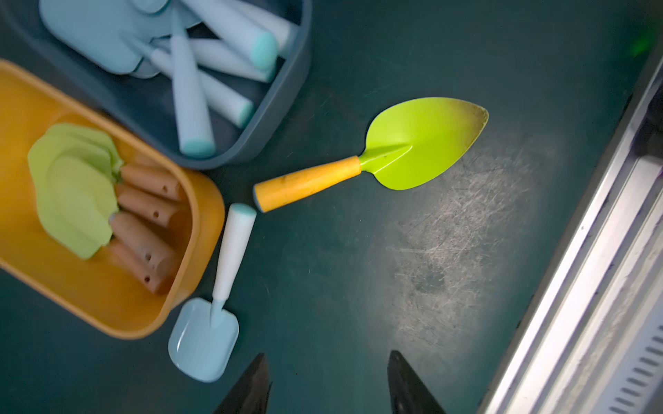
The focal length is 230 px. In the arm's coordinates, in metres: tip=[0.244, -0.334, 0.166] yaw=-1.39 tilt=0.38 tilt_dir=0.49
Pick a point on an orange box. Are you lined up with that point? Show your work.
Orange box: pixel (210, 229)
Spot straight below the gripper: (345, 251)
Error right in the image ≈ -0.120 m
Error up in the image ≈ 0.028 m
Image right, in the arm's axes = (cos(yaw), sin(yaw)) = (cos(-1.39), sin(-1.39)) = (0.180, -0.984)
Image up, in the arm's axes = (-sin(yaw), cos(yaw)) = (0.984, 0.180)
Move = error right × image right + error up × image up = -0.120 × (0.180, -0.984) + 0.028 × (0.984, 0.180) = (0.006, 0.123) m
New position = tip + move = (0.244, -0.334) + (0.006, 0.123) = (0.250, -0.211) m
Distance to move = √(0.006² + 0.123²) = 0.123 m
Lined up (within 0.02 m)? 0.123 ≥ 0.02, so no
